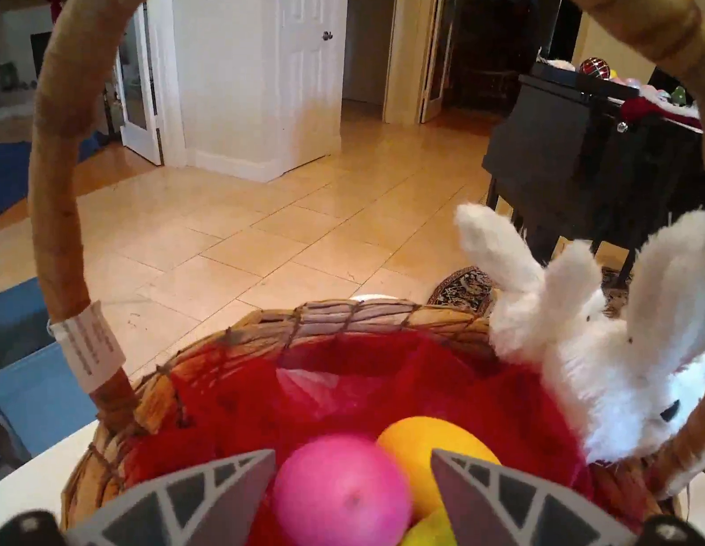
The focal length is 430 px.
Prompt: Does the point at (x=310, y=253) appear closer to the camera than the point at (x=113, y=514) in this picture? Return JSON.
Response: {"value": false}

Prompt: The blurred pink egg at (x=340, y=504) from the point at (x=113, y=514), distance (metres)? Return JSON.
Response: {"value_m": 0.06}

Prompt: The point at (x=4, y=185) to the point at (x=310, y=253), how far (metres)? Return JSON.
Response: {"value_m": 2.40}

Prompt: which one closer to camera, the blurred pink egg at (x=340, y=504) or the point at (x=517, y=51)? Return JSON.
Response: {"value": "blurred pink egg at (x=340, y=504)"}

Prompt: Quick one: depth of the point at (x=244, y=295) (metres)? Return JSON.
Response: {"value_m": 1.85}

Prompt: For this image, determine the depth of the point at (x=369, y=219). Answer in metres. Return JSON.
Response: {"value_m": 2.64}

Prompt: Which object lies further away from the lens, the point at (x=4, y=185) or the point at (x=398, y=85)? Return JSON.
Response: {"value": "point at (x=398, y=85)"}

